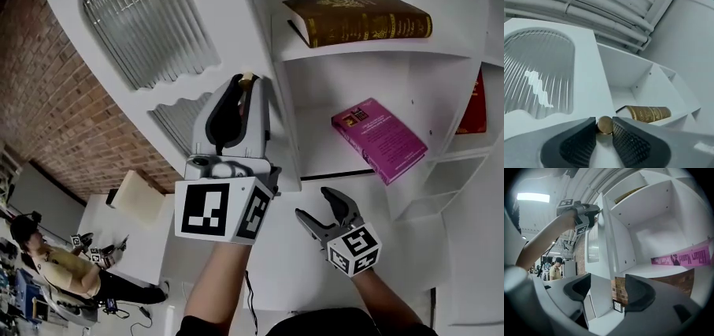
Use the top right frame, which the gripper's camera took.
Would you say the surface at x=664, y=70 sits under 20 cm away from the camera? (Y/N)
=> N.
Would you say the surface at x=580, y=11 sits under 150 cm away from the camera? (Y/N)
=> Y.
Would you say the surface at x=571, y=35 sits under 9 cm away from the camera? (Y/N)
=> N.
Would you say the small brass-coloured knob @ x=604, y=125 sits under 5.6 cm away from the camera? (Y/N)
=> N.
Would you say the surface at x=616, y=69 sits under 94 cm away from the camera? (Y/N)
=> Y.
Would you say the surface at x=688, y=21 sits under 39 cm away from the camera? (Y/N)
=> N.
